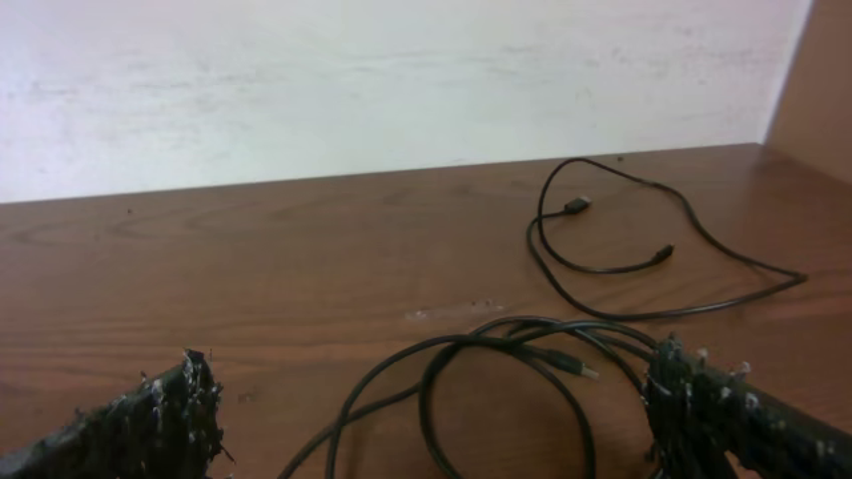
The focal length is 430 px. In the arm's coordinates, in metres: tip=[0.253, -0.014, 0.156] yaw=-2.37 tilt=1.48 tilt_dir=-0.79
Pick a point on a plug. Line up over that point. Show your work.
Plug: pixel (575, 363)
Where the gripper would land: below the picture
Gap right in the picture ≈ 0.096 m
Gap up in the picture ≈ 0.151 m
Picture right, in the arm's axes = (cos(yaw), sin(yaw)) = (cos(-2.37), sin(-2.37)) = (-0.717, -0.697)
Picture up, in the arm's axes = (-sin(yaw), cos(yaw)) = (0.697, -0.717)
Move = gap right × picture right + gap up × picture up = 0.096 × (-0.717, -0.697) + 0.151 × (0.697, -0.717) = (0.036, -0.175) m
Goal = tip + move = (0.253, -0.014) + (0.036, -0.175) = (0.289, -0.189) m
Length of the move = √(0.036² + (-0.175)²) = 0.179 m
Lined up to begin with (within 0.02 m)? 0.179 ≥ 0.02, so no
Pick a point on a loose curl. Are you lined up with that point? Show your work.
Loose curl: pixel (617, 270)
Where the gripper would land: below the picture
Gap right in the picture ≈ 0.167 m
Gap up in the picture ≈ 0.262 m
Picture right, in the arm's axes = (cos(yaw), sin(yaw)) = (cos(-2.37), sin(-2.37)) = (-0.717, -0.697)
Picture up, in the arm's axes = (-sin(yaw), cos(yaw)) = (0.697, -0.717)
Move = gap right × picture right + gap up × picture up = 0.167 × (-0.717, -0.697) + 0.262 × (0.697, -0.717) = (0.063, -0.304) m
Goal = tip + move = (0.253, -0.014) + (0.063, -0.304) = (0.316, -0.318) m
Length of the move = √(0.063² + (-0.304)²) = 0.310 m
Lined up (within 0.02 m)? 0.310 ≥ 0.02, so no
